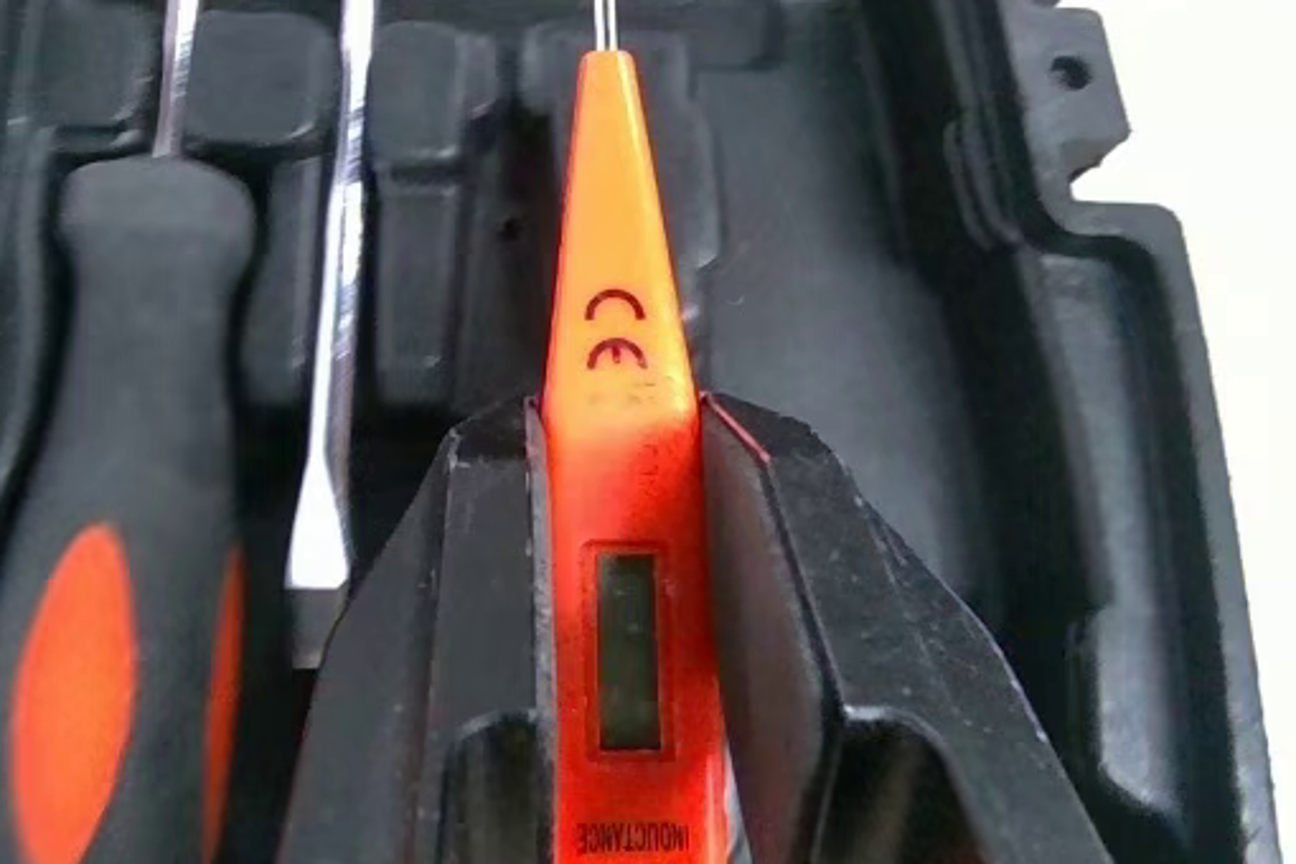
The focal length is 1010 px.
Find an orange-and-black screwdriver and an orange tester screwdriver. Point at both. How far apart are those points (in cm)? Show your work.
Orange-and-black screwdriver: pixel (105, 700), depth ≈ 9.3 cm
Orange tester screwdriver: pixel (641, 822), depth ≈ 8.2 cm
Difference across the image ≈ 4.9 cm
Depth difference = 9.3 - 8.2 = 1.1 cm
Total distance = sqrt(difference across the image^2 + depth difference^2) = sqrt(4.9^2 + 1.1^2) = 5.0 cm
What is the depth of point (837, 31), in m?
0.146
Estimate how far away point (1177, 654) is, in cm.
10.3
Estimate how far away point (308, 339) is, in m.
0.114
